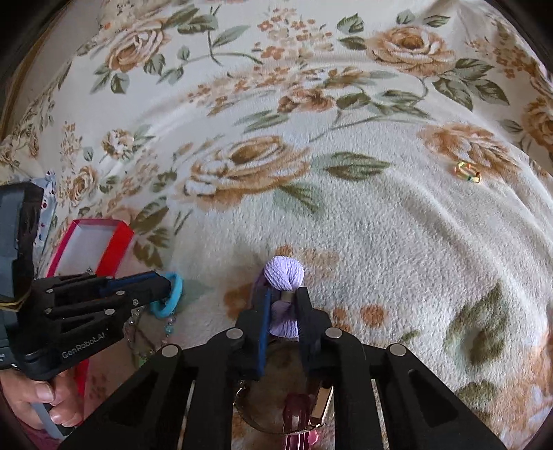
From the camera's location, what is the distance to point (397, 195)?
0.14m

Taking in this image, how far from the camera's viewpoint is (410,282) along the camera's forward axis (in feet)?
0.36

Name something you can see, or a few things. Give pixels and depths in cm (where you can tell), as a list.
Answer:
- small gold ring (467, 171)
- pink clip (300, 415): 8.3 cm
- purple bow hair tie (283, 273)

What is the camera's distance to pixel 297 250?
14.4 cm

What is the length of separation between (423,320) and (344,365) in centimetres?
6.9

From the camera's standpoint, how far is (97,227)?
0.24 meters

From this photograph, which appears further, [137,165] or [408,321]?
[137,165]

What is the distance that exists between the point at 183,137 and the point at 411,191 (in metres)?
0.35

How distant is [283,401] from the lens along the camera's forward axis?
3.71 inches

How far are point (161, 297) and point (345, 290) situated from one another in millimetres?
141

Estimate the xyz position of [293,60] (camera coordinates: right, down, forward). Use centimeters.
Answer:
(2.4, -32.9, 29.4)

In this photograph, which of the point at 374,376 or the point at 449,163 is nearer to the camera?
the point at 374,376

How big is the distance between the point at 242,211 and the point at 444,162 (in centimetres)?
19.9

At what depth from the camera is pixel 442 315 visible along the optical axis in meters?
0.09

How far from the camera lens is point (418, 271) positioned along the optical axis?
11.0 centimetres

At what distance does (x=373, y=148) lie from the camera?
0.18 metres

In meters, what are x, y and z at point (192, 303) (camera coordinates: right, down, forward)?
(-0.067, 0.050, 0.147)
